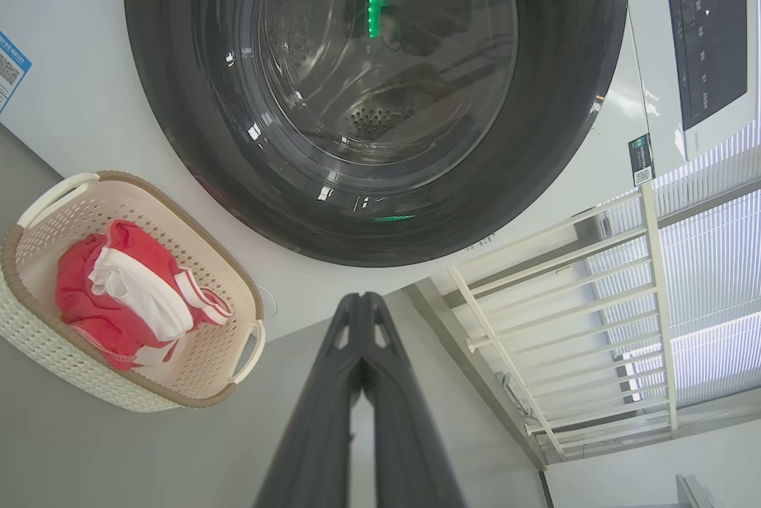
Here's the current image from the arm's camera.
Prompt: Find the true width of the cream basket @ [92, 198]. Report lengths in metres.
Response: Around 0.293 metres, I'd say.

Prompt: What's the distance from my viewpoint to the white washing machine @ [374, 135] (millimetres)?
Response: Somewhere near 457 millimetres.

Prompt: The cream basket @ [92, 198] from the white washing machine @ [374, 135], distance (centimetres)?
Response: It's about 36.8 centimetres.

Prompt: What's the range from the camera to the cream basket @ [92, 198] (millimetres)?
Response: It's 418 millimetres away.

